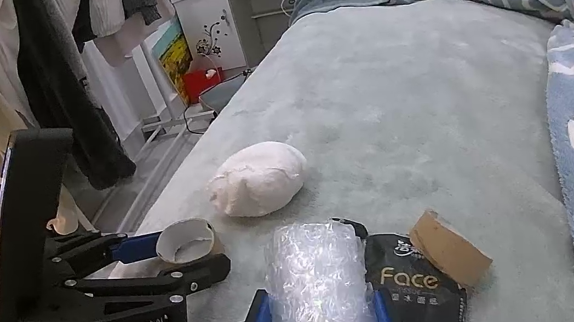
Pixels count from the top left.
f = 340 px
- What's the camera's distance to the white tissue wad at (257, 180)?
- 22.8 cm
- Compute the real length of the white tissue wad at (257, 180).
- 7.8 cm
